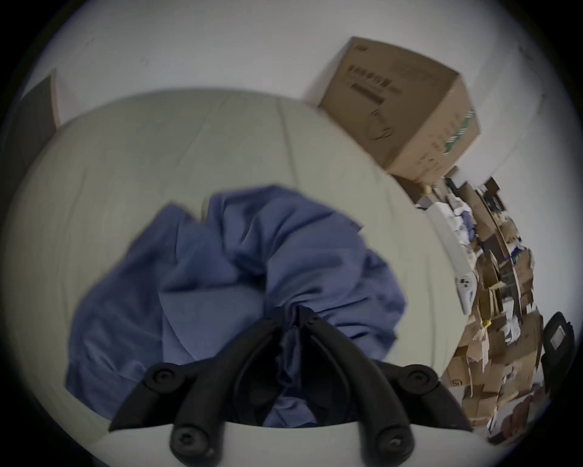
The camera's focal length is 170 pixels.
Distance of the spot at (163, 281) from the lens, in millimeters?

~141 mm

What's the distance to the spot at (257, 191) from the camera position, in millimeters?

~214 mm

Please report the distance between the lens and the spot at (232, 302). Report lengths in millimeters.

~147 mm

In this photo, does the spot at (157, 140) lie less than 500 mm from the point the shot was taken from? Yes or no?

yes

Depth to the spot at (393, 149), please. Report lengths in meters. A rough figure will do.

~0.49 m

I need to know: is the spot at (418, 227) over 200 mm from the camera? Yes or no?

yes

